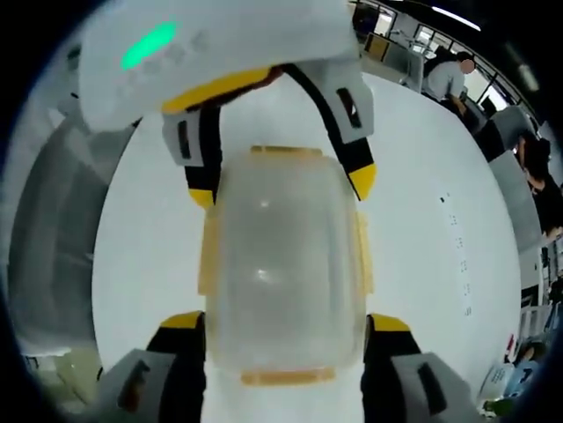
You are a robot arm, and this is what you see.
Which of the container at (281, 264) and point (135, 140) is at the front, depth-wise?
The container at (281, 264).
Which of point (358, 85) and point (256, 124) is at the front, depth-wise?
Point (358, 85).
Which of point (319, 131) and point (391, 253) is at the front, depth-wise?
Point (391, 253).
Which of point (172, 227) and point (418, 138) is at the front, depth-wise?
Point (172, 227).
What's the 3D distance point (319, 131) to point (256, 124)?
~10.1 centimeters.
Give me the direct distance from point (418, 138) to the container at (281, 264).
~40.4 centimeters.
